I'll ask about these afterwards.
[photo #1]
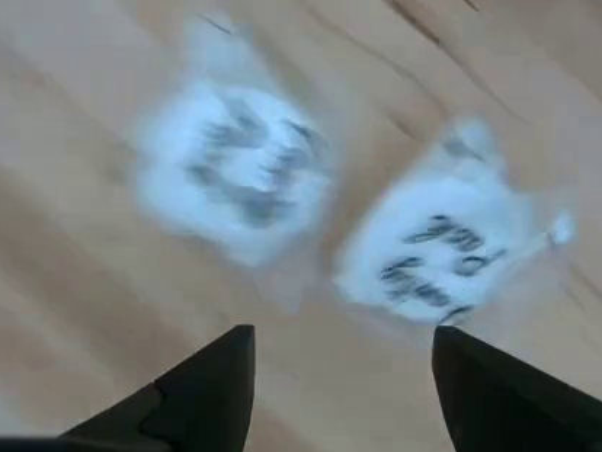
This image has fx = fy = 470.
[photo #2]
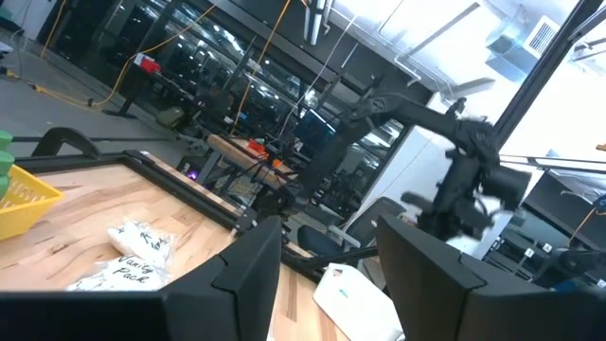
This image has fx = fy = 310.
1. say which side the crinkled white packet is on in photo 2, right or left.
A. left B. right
A. left
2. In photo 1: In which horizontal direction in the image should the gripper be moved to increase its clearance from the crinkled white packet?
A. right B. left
B. left
